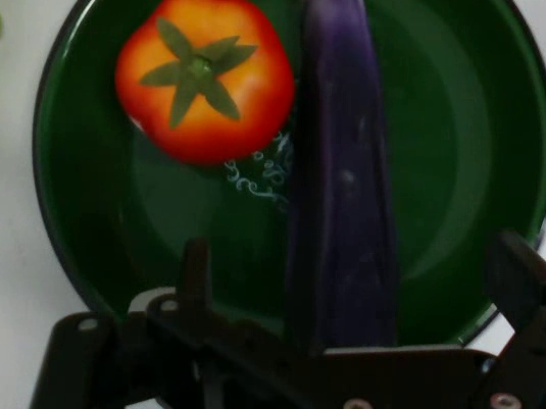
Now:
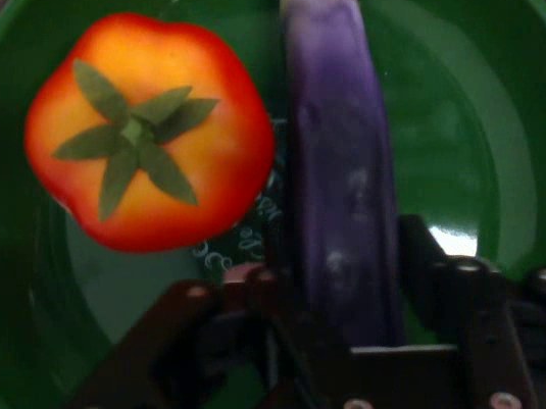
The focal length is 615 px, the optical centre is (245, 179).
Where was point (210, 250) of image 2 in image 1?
[241, 176]
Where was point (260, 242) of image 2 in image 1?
[279, 172]
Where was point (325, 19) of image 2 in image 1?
[336, 0]
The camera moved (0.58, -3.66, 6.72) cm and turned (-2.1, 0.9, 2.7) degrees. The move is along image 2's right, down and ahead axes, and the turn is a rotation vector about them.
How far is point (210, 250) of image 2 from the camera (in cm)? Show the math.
Match in image 1: (241, 176)
Lens distortion: small
With the camera's turn undone = (241, 176) rotated by (2.1, -0.9, -2.7) degrees = (231, 154)
Shift in y = 154 - 250 = -96 px
Pixels from centre = 154 - 179 = -25 px
Depth = (focal length × move down - pixels from centre × move ahead) / shift = (615 × (-3.66) - (-25) × 6.72) / (-96) = (-2250.9 - (-168)) / (-96) = -2082.9 / (-96) = 21.7 cm
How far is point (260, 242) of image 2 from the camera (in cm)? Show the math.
Match in image 1: (279, 172)
Lens distortion: small
With the camera's turn undone = (279, 172) rotated by (2.1, -0.9, -2.7) degrees = (268, 148)
Shift in y = 148 - 242 = -94 px
Pixels from centre = 148 - 179 = -31 px
Depth = (focal length × move down - pixels from centre × move ahead) / shift = (615 × (-3.66) - (-31) × 6.72) / (-94) = (-2250.9 - (-208.32)) / (-94) = -2042.58 / (-94) = 21.7 cm
